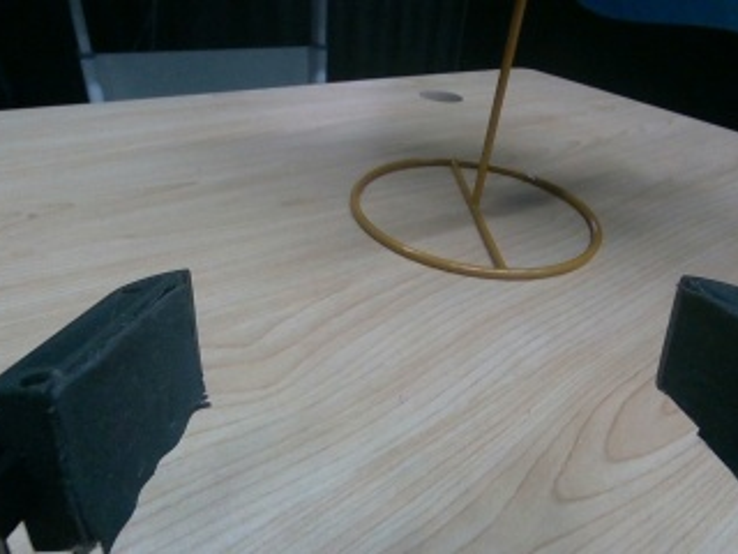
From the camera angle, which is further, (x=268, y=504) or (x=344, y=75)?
(x=344, y=75)

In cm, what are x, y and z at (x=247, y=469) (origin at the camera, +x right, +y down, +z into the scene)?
(-3.9, 6.2, 16.1)

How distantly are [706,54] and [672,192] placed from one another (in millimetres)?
1244

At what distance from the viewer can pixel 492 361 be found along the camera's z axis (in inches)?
8.27

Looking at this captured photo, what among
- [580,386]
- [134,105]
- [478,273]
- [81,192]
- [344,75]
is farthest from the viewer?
[344,75]

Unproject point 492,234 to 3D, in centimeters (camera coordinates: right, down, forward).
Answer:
(7.5, -2.6, 30.1)

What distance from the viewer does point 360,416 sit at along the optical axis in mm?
181

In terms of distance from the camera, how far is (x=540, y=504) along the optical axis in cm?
15.7

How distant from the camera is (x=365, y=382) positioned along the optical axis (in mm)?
195

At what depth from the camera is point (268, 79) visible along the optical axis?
5.884ft

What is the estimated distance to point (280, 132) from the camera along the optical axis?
42.3 centimetres

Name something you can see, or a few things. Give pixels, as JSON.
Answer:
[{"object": "gold wire stand", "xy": [478, 218]}]

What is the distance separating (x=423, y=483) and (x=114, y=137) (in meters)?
0.355

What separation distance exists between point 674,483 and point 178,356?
0.167 meters

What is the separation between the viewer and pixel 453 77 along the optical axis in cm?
65.0

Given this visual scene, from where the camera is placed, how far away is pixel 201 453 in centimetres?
16.4

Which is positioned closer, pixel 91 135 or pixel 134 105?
pixel 91 135

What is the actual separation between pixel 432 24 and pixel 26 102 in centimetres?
184.5
